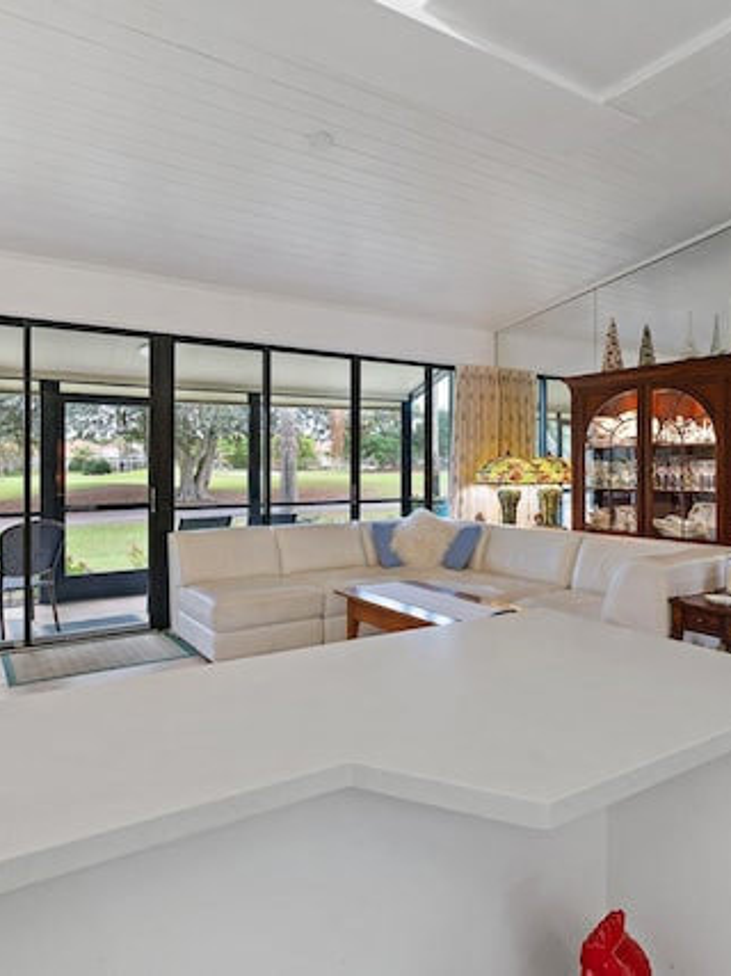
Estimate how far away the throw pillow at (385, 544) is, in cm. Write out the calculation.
Edge pixels: (383, 520), (389, 568)
Physical size ≈ 37.5 cm
Apparent size = √((389 − 383)² + (568 − 520)²) = 48 px
Focal length ≈ 650 px
Depth = focal length × physical size / apparent size = 650 × 37.5 / 48 = 507.8 cm
